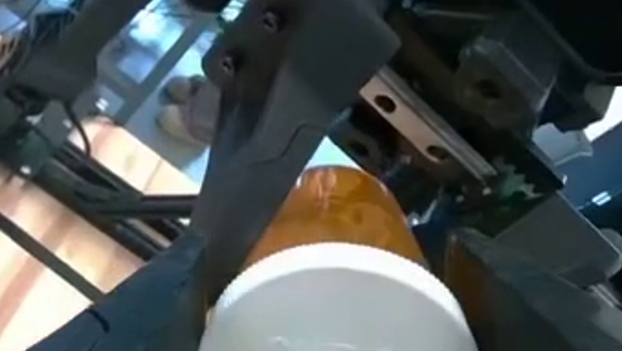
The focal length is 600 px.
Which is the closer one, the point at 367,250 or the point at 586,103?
the point at 367,250

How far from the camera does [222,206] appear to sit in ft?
0.422

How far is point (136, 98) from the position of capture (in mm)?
2043

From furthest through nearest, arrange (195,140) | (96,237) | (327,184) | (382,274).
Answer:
(195,140) > (96,237) > (327,184) > (382,274)

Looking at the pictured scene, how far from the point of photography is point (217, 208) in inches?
5.11

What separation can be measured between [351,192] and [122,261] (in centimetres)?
58.1

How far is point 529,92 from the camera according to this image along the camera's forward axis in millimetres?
147

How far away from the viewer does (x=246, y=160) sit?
128mm

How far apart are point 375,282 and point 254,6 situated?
0.080m

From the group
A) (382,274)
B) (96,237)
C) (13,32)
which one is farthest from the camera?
(96,237)

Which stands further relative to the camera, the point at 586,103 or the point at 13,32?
the point at 13,32

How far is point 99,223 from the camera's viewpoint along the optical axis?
0.657m

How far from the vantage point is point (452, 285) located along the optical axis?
10.4 centimetres

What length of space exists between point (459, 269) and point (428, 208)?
0.281ft

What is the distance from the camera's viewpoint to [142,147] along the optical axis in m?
0.810

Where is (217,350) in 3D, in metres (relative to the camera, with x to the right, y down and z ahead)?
(-0.014, 0.025, 0.087)

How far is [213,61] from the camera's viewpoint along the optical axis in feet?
0.525

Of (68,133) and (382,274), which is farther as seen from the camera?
(68,133)

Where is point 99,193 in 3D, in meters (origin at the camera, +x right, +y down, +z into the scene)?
(-0.238, 0.021, 0.651)

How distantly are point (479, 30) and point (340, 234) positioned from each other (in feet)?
0.229

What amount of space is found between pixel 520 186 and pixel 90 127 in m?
0.685

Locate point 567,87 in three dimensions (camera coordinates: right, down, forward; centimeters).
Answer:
(6.6, -2.3, 15.8)

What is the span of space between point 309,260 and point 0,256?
1.815 feet
